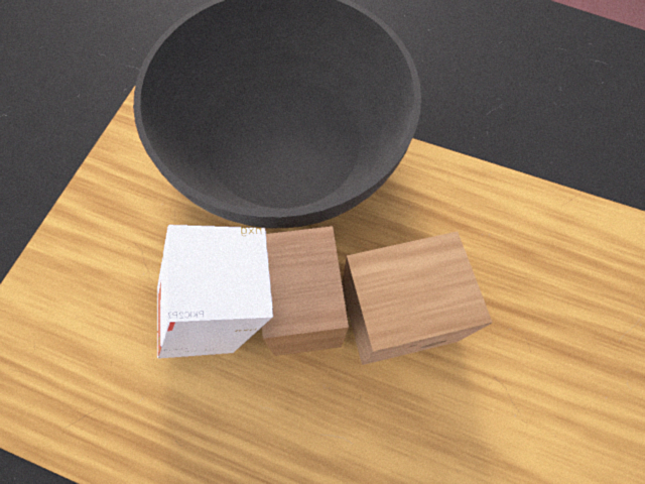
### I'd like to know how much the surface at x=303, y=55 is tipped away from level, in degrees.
49

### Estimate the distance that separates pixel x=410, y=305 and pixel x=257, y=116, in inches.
7.1

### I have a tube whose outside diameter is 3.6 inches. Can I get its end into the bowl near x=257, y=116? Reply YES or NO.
YES

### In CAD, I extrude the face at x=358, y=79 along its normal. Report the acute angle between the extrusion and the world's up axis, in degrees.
51

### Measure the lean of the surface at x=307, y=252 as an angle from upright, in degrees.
90

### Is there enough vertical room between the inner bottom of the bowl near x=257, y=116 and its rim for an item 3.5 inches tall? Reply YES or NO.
NO

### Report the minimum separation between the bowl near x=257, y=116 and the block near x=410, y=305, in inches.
1.0

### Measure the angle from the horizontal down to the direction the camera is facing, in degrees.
68

